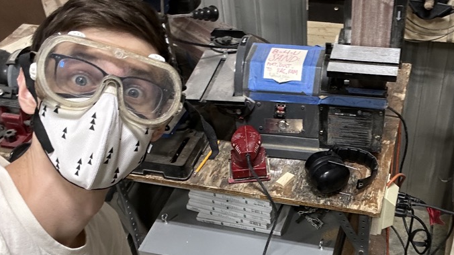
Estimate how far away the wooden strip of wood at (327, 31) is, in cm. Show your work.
Endpoints: (307, 27), (342, 27)
Actual span ≈ 14.7 cm
Span in pixels = 342 − 307 = 35 px
Focal length ≈ 530 px
Distance = focal length × actual span / span in pixels = 530 × 14.7 / 35 = 222.6 cm
